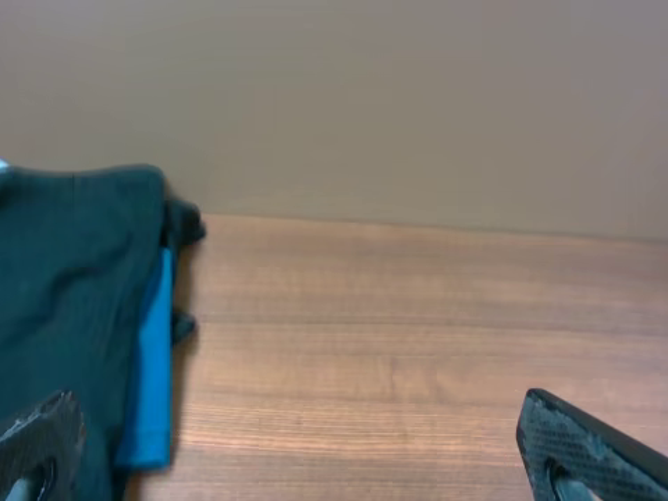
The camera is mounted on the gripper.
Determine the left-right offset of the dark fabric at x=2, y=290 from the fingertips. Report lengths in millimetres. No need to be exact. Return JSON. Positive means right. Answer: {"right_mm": -227}
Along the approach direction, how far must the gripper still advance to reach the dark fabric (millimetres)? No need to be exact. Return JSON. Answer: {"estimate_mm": 218}
